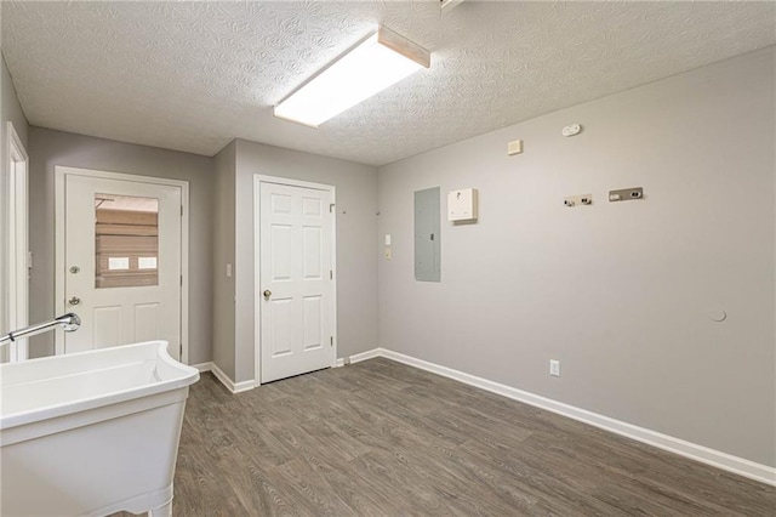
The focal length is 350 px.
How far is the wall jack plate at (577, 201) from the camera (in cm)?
275.2
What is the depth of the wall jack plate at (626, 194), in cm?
250.6
